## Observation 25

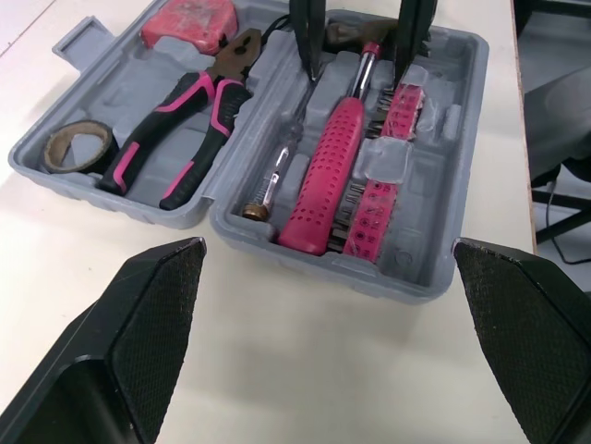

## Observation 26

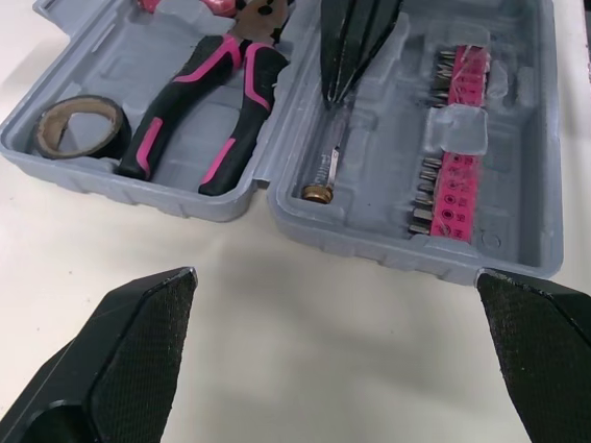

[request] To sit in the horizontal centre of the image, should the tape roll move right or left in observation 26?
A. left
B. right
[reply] B
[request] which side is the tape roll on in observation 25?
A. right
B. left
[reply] B
